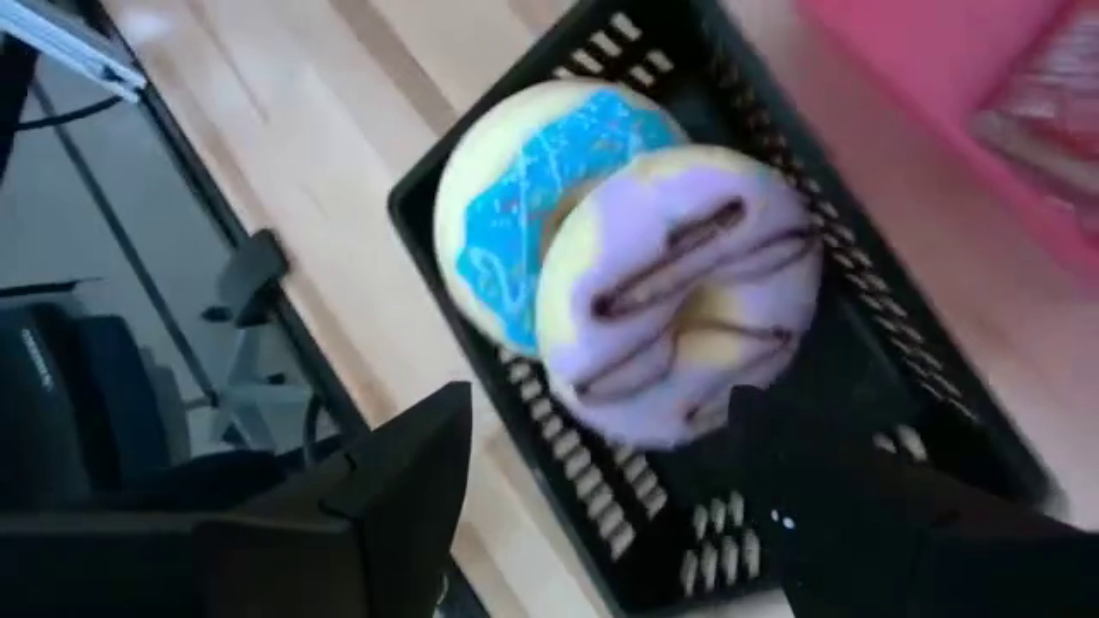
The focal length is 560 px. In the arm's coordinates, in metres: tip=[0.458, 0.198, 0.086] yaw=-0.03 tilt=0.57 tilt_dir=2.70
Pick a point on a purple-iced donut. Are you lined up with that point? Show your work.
Purple-iced donut: pixel (687, 309)
Going straight down, the gripper lands at: (660, 374)
Offset right in the picture ≈ 0.004 m
Offset up in the picture ≈ 0.015 m
Picture right, in the arm's axes = (cos(yaw), sin(yaw)) = (cos(-0.03), sin(-0.03)) = (1.000, -0.030)
Picture up, in the arm's axes = (-sin(yaw), cos(yaw)) = (0.030, 1.000)
Move = offset right × picture right + offset up × picture up = 0.004 × (1.000, -0.030) + 0.015 × (0.030, 1.000) = (0.004, 0.015) m
Target = tip + move = (0.458, 0.198) + (0.004, 0.015) = (0.462, 0.213) m
Distance to move = √(0.004² + 0.015²) = 0.016 m
Lined up (within 0.02 m)? 0.016 < 0.02, so yes
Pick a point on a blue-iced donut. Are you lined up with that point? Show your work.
Blue-iced donut: pixel (517, 198)
Going straight down, the gripper lands at: (660, 374)
Offset right in the picture ≈ -0.036 m
Offset up in the picture ≈ 0.043 m
Picture right, in the arm's axes = (cos(yaw), sin(yaw)) = (cos(-0.03), sin(-0.03)) = (1.000, -0.030)
Picture up, in the arm's axes = (-sin(yaw), cos(yaw)) = (0.030, 1.000)
Move = offset right × picture right + offset up × picture up = -0.036 × (1.000, -0.030) + 0.043 × (0.030, 1.000) = (-0.035, 0.044) m
Target = tip + move = (0.458, 0.198) + (-0.035, 0.044) = (0.423, 0.242) m
Distance to move = √((-0.035)² + 0.044²) = 0.056 m
Lined up (within 0.02 m)? 0.056 ≥ 0.02, so no
